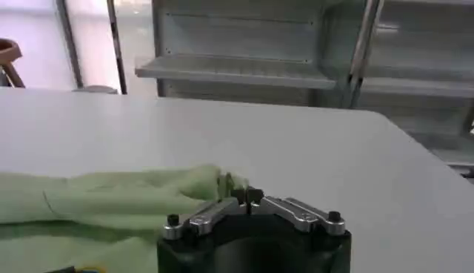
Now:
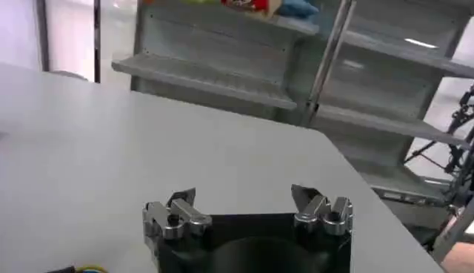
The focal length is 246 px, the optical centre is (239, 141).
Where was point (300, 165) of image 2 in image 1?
[362, 158]
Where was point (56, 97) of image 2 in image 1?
[75, 116]
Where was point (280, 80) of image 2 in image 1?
[312, 58]
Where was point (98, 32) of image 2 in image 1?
[117, 41]
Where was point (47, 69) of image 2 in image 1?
[81, 86]
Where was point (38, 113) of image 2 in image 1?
[54, 138]
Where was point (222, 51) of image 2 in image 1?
[245, 37]
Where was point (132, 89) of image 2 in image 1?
[159, 94]
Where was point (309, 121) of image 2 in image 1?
[353, 98]
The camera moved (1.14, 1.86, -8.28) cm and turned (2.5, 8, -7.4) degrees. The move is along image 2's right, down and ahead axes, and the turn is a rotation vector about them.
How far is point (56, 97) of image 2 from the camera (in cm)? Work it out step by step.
In image 1: (75, 116)
Lens distortion: small
Without the rotation = (75, 116) rotated by (-2.5, -8, 7.4) degrees = (26, 99)
Disparity in x = 26 − 56 = -30 px
Pixels from centre = 26 − 239 = -213 px
Depth = (focal length × move right − pixels from centre × move ahead) ÷ disparity = (246 × 1.14 − (-213) × (-8.28)) ÷ (-30) = (280.44 − 1763.64) ÷ (-30) = -1483.2 ÷ (-30) = 49.4 cm
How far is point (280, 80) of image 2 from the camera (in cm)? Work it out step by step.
In image 1: (312, 58)
Lens distortion: small
Without the rotation = (312, 58) rotated by (-2.5, -8, 7.4) degrees = (284, 80)
Disparity in x = 284 − 280 = 4 px, too small to triangulate
Estimated depth ≈ 153.5 cm
